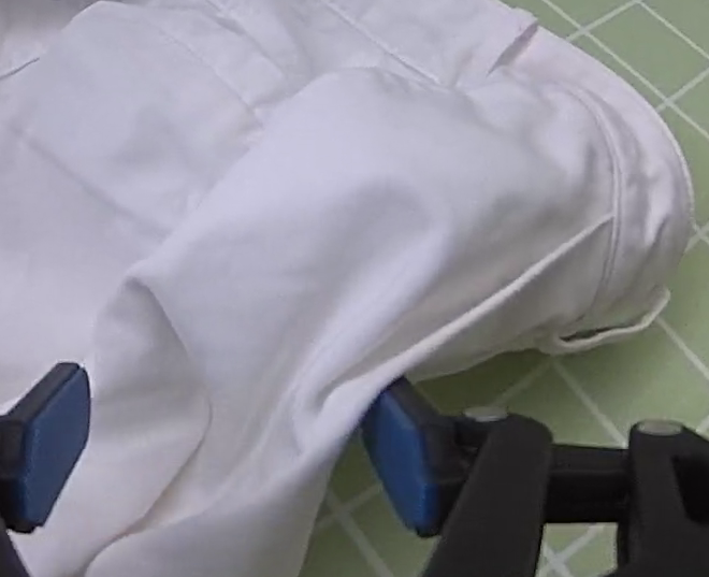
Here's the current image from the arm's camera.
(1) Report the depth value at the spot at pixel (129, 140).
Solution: It's 22.5 cm away.
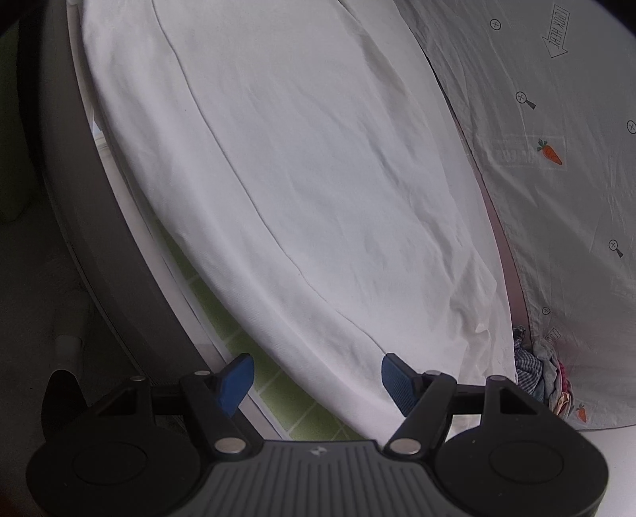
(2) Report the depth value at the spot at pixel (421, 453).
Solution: It's 5.6 cm away.
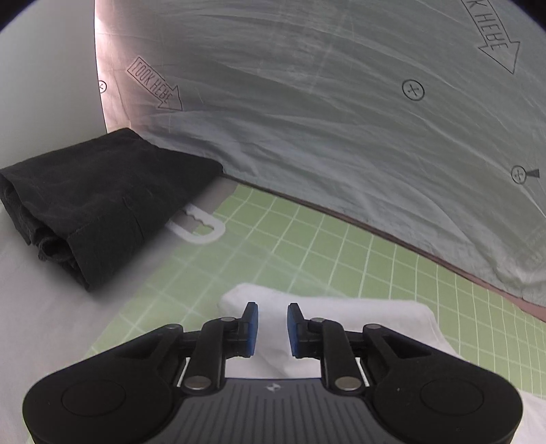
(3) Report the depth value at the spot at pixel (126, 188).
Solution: It's 27.3 cm away.
